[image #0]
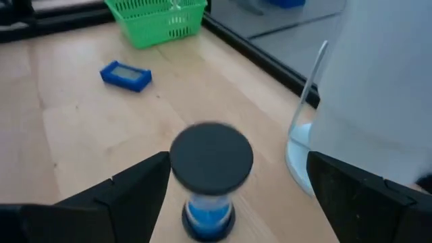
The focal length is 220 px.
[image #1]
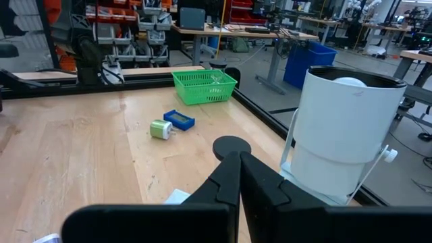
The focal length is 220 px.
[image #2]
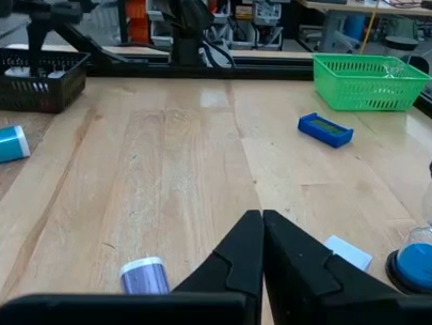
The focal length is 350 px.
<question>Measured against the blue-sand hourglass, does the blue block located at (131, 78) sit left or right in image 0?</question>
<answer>left</answer>
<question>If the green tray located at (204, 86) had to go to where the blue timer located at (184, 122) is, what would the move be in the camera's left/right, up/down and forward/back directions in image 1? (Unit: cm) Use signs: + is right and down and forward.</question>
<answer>[-3.9, 8.9, -8.8]</answer>
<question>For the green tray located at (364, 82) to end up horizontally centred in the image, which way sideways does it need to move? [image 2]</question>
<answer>left</answer>
